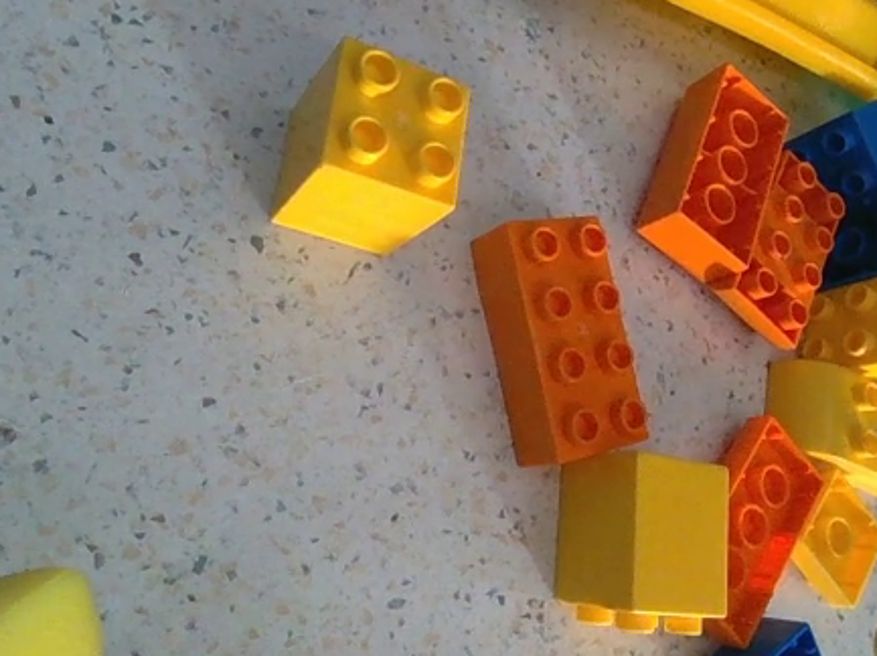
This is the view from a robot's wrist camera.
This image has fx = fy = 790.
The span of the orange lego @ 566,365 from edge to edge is 0.036 m.
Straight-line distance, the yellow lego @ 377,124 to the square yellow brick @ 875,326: 0.185 m.
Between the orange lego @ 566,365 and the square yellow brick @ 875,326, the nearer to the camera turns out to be the orange lego.
